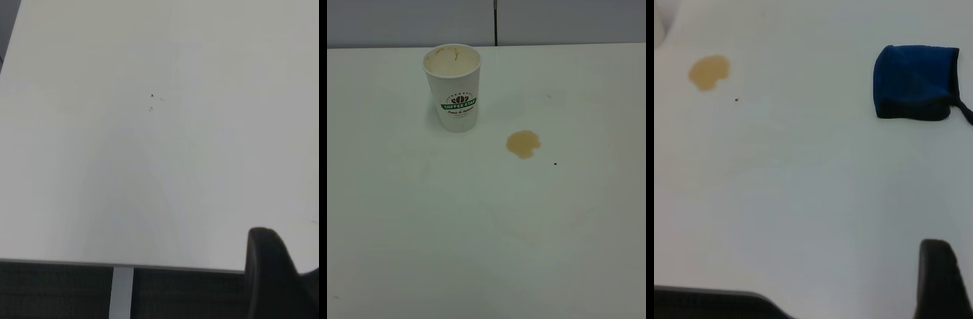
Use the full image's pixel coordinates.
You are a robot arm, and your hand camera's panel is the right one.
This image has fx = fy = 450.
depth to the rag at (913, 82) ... 60.8 cm
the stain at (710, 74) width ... 6.1 cm
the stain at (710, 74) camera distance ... 62.3 cm
